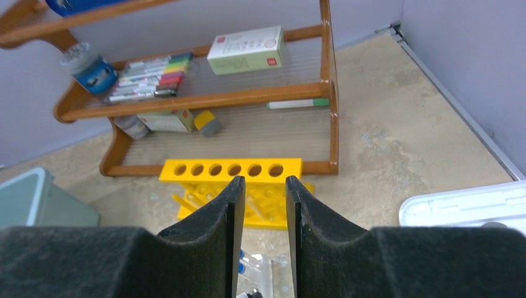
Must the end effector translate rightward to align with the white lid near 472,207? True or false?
True
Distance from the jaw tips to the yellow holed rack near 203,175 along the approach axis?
14.5 centimetres
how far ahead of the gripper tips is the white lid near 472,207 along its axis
8.2 centimetres
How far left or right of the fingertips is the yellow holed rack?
Left 9.5 centimetres
